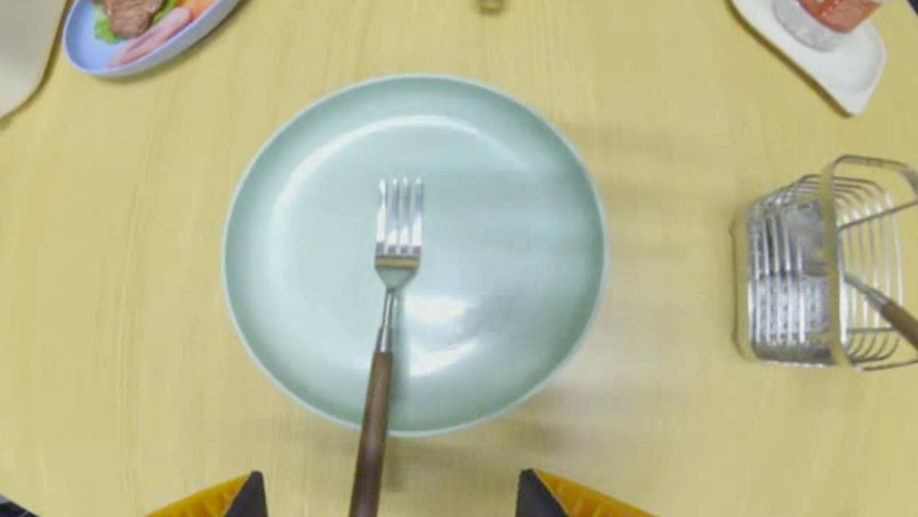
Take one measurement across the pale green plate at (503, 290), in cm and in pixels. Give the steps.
Physical size ≈ 20.0 cm
Opposite edges: (224, 255), (604, 255)
Size in pixels = 604 - 224 = 380 px
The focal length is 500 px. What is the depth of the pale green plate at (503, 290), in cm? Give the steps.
Depth = focal length × physical size / size in pixels = 500 × 20.0 / 380 = 26.3 cm
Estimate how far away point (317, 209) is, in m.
0.272
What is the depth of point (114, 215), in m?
0.307
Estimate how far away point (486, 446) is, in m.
0.240
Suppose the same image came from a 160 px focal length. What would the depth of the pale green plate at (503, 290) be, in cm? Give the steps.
Depth = focal length × physical size / size in pixels = 160 × 20.0 / 380 = 8.4 cm
